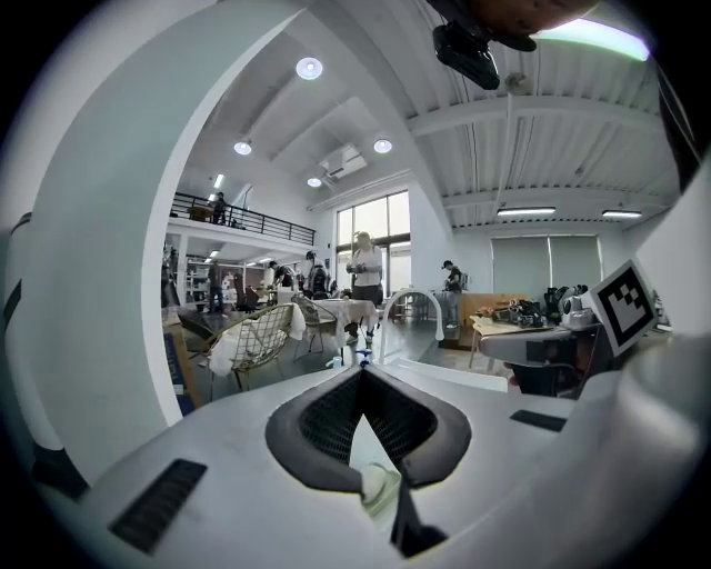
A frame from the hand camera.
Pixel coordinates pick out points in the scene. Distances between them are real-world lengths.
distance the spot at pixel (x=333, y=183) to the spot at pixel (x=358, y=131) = 7.4 ft.
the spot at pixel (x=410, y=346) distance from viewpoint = 7.4 ft.
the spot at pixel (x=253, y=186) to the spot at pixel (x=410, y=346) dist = 21.2 ft.
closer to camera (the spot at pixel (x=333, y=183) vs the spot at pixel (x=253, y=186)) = The spot at pixel (x=253, y=186).
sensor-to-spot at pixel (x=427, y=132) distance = 4.1 ft.
